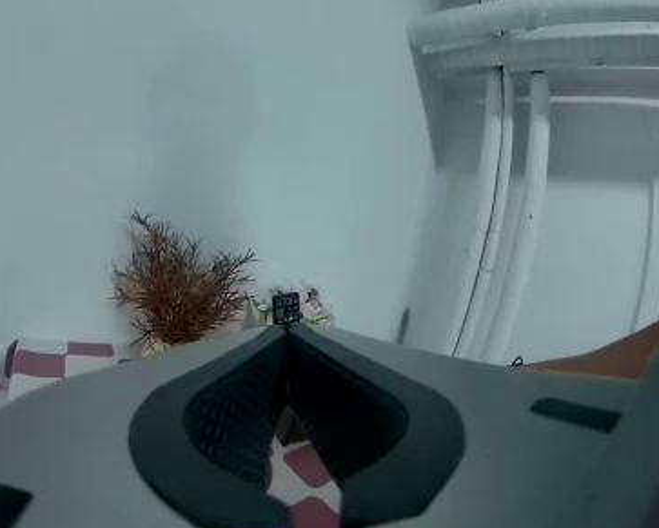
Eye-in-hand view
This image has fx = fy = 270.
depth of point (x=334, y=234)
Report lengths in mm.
Close to 846 mm.

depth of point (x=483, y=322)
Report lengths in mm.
Close to 1071 mm.

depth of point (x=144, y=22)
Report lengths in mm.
Close to 289 mm.

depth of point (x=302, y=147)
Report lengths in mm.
Close to 652 mm.

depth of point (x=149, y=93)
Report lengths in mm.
Close to 352 mm.

